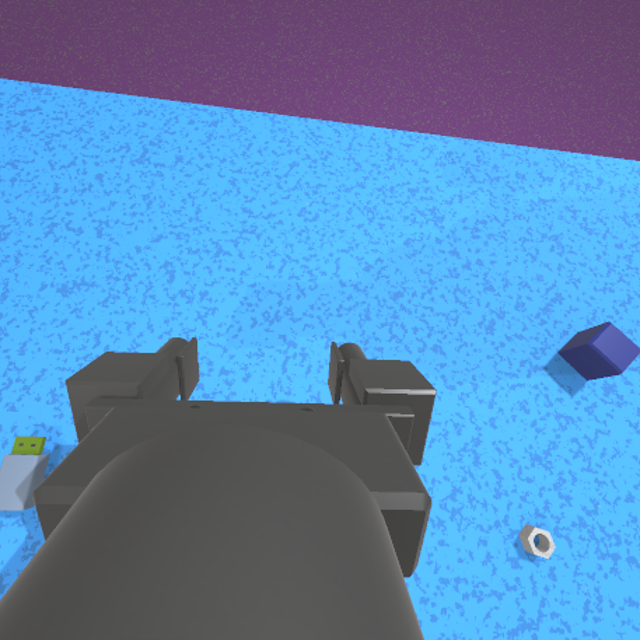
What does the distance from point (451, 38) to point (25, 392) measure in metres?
2.422

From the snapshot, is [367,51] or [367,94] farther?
[367,51]

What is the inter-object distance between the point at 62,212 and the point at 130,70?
1.811 m

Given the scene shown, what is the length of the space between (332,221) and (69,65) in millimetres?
2019

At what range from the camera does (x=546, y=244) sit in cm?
25.5

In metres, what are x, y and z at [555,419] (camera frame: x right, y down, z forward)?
(0.142, 0.062, 0.206)

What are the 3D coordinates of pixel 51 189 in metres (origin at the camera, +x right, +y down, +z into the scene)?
(-0.195, -0.094, 0.213)

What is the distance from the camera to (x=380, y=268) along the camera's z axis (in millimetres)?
228

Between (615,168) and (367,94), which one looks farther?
(367,94)

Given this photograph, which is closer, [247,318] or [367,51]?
[247,318]

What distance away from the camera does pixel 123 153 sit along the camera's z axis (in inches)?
9.17

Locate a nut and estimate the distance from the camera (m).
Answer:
[544,541], 0.177 m

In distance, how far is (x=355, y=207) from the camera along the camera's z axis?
0.243 metres

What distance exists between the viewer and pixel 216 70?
1.527 m

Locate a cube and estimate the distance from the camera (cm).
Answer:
(600, 352), 20.0 cm

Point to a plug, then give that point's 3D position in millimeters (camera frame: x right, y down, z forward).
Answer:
(20,475), at (-152, 79, 142)

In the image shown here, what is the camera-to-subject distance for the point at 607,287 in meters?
0.248

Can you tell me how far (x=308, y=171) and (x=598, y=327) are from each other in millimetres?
220

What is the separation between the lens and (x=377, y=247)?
23.4 cm

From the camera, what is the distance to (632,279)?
0.253 meters
